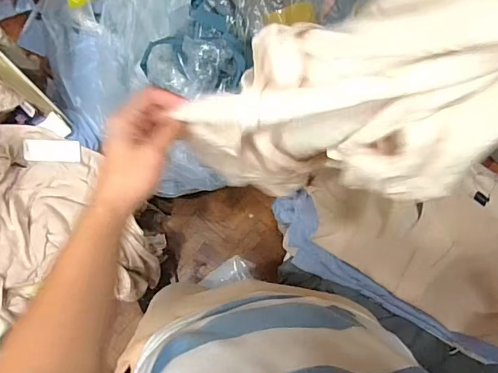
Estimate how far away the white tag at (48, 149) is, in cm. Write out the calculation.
Endpoints: (22, 150), (81, 151)
True size ≈ 13.6 cm
Apparent size = √((81 - 22)² + (151 - 150)²) = 59 px
Focal length ≈ 420 px
Distance from the camera = focal length × true size / apparent size = 420 × 13.6 / 59 = 96.8 cm
